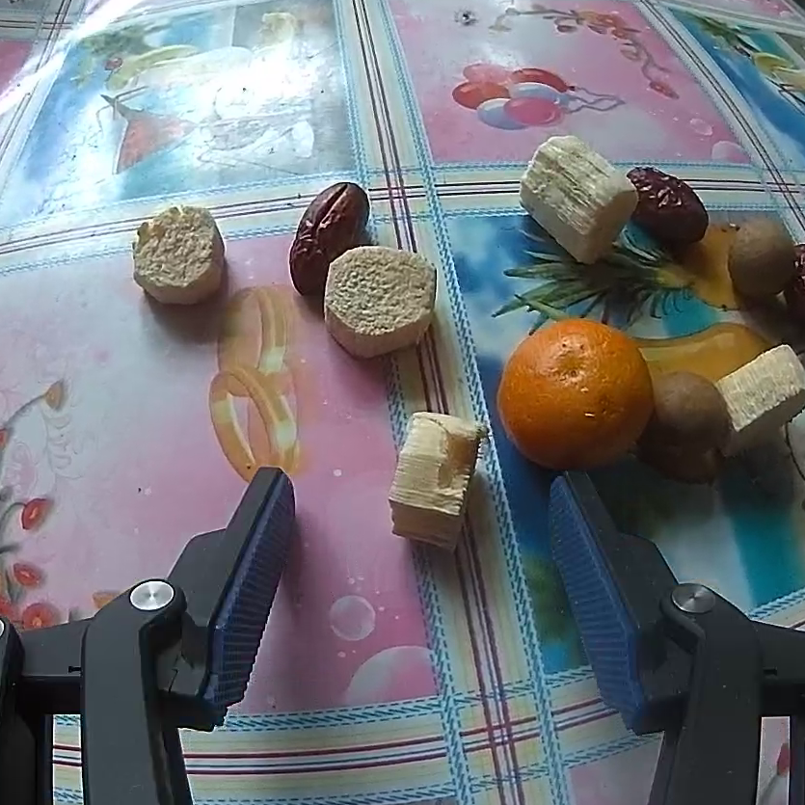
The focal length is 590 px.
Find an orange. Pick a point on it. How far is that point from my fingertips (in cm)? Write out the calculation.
Where the fingertips would meet: pixel (418, 498), depth ≈ 13.1 cm
Orange: pixel (573, 398), depth ≈ 11.6 cm
Ahead = object depth - fingertip depth = 11.6 - 13.1 = -1.5 cm
Right of the fingertips ≈ 3.1 cm
Down from the fingertips ≈ -2.4 cm
Straight-line distance = √(ahead² + right² + down²) = √((-1.5)² + 3.1² + (-2.4)²) = 4.2 cm
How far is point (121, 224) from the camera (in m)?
0.16
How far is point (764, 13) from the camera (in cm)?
28.5
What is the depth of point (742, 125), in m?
0.21
